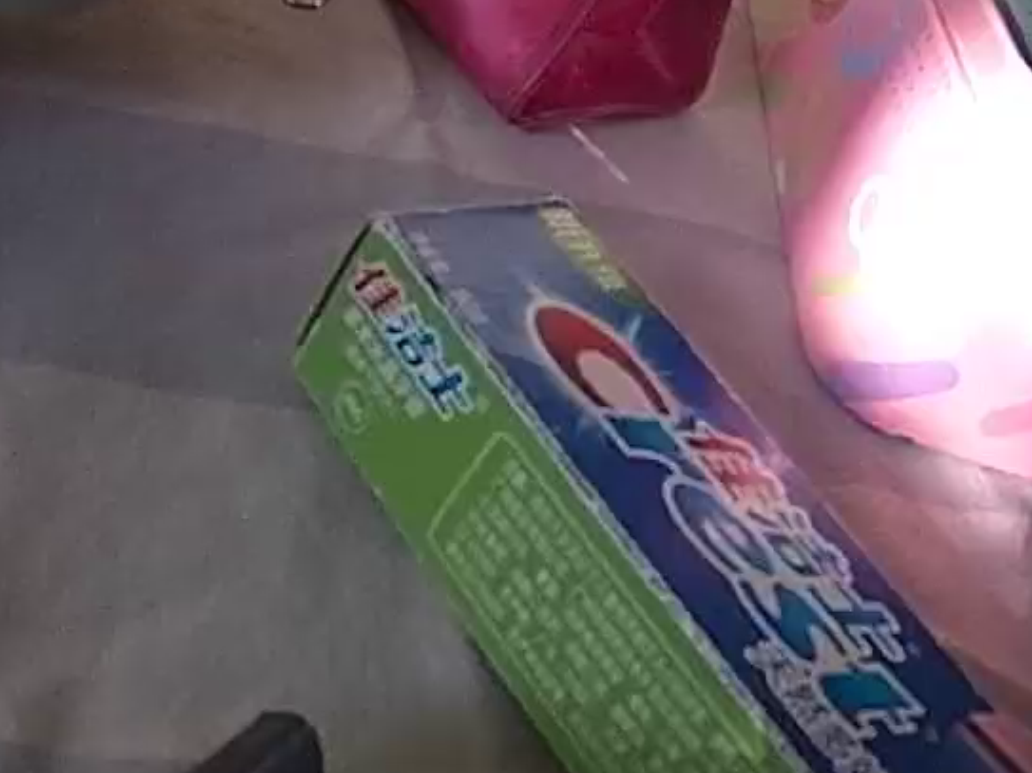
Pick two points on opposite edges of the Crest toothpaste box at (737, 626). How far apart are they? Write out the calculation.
True span ≈ 4.6 cm
Endpoints: (560, 757), (849, 544)
Apparent span = √((849 − 560)² + (757 − 544)²) = 359 px
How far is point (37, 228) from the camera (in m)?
0.211
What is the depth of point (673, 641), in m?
0.160
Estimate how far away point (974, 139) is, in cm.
22.5
